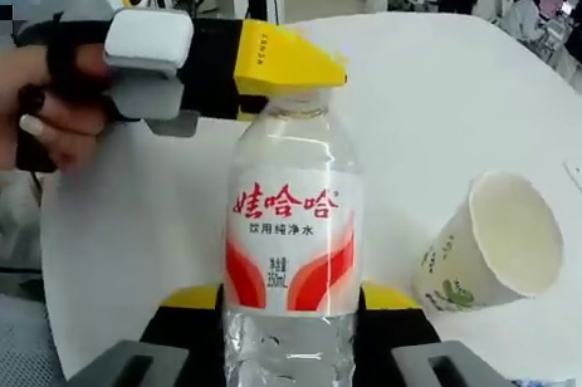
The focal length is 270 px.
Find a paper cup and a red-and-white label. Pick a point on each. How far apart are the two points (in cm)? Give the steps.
Paper cup: pixel (497, 255), depth ~ 8.1 cm
Red-and-white label: pixel (293, 218), depth ~ 7.9 cm
Offset in the image plane ~ 8.8 cm
Depth offset = 8.1 - 7.9 = 0.2 cm
Straight-line distance = sqrt(offset in the image plane**2 + depth offset**2) = sqrt(8.8**2 + 0.2**2) = 8.8 cm
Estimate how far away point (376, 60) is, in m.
0.32
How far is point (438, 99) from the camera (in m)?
0.28
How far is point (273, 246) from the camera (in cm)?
7.7
